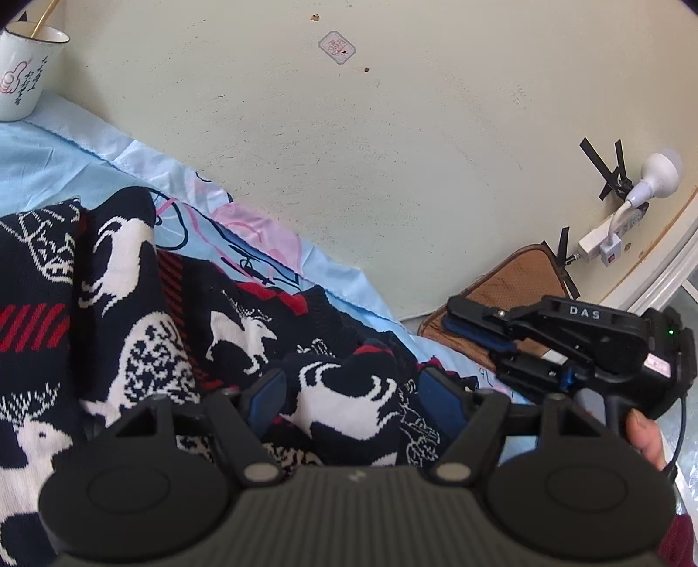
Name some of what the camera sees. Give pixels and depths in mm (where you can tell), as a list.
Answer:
- blue sheet [48,157]
- sweater [144,331]: 123 mm

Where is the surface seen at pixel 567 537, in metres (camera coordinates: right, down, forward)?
(0.036, 0.040, 0.035)

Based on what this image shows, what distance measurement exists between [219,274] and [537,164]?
0.411 m

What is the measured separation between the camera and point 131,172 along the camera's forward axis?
232 mm

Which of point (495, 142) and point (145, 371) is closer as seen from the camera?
point (145, 371)

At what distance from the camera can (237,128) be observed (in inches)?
11.12

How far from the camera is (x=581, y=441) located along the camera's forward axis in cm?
6.0

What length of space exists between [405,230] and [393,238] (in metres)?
0.018

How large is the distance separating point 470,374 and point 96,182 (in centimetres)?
55.6

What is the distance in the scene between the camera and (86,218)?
0.141 meters

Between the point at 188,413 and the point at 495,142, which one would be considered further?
the point at 495,142

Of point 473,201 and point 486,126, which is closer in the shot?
point 486,126

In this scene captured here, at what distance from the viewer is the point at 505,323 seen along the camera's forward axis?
0.200m

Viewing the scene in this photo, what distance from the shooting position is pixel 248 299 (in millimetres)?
246

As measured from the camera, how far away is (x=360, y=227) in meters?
0.390

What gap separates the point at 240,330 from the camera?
21.3 centimetres

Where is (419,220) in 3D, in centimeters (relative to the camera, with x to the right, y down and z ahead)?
(8.0, -9.9, 39.8)

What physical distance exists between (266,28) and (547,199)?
0.428 metres
